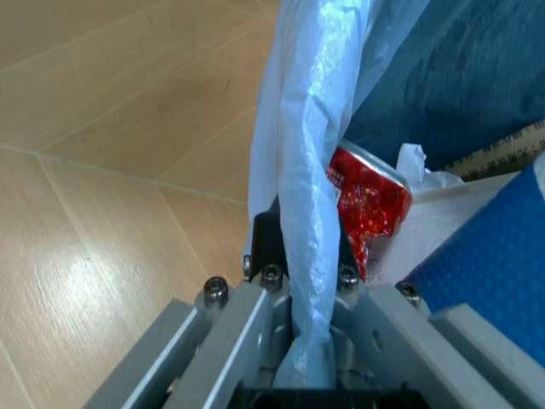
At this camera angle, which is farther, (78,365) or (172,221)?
(172,221)

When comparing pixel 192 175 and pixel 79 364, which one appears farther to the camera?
pixel 192 175

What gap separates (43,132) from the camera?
0.49 meters

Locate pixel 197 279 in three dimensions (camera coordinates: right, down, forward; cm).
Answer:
(-13.5, 10.3, 51.2)

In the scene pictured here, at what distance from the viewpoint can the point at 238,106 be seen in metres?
0.63

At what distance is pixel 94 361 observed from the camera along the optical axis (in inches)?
16.98

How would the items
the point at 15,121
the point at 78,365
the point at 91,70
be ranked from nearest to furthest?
the point at 78,365, the point at 15,121, the point at 91,70

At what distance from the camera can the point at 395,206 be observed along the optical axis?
0.21 metres

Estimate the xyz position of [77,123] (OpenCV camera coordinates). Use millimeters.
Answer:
(-363, -113, 513)

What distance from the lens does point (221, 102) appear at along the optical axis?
0.62 meters

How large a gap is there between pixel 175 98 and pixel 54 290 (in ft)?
1.12

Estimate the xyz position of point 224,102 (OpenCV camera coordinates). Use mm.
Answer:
(-105, -172, 621)

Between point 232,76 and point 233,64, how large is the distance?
26 millimetres

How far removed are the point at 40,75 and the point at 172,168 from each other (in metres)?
0.27

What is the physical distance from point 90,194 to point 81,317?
158 millimetres

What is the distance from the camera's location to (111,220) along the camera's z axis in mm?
491

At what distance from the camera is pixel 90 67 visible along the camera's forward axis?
0.55 meters

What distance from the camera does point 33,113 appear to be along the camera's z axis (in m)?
0.49

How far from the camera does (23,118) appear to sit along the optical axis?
48.8 cm

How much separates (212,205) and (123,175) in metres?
0.17

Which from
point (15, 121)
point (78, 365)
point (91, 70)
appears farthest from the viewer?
point (91, 70)

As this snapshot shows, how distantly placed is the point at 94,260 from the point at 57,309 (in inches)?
2.88

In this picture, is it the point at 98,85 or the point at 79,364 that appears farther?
the point at 98,85
